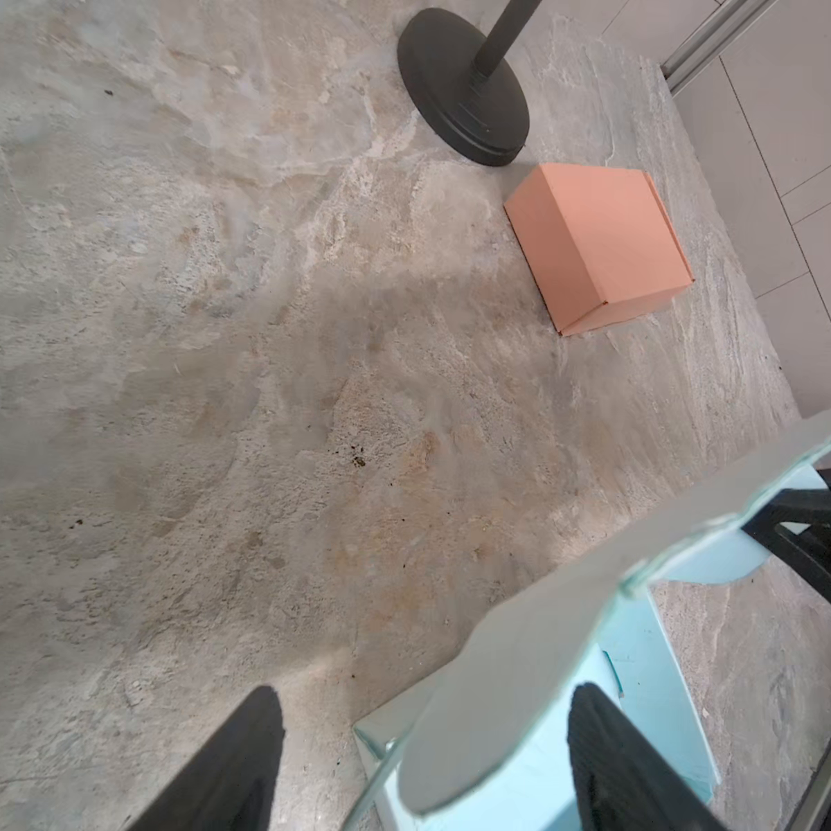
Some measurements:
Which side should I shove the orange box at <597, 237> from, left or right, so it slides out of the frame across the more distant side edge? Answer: right
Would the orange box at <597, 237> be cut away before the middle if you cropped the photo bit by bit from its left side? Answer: no
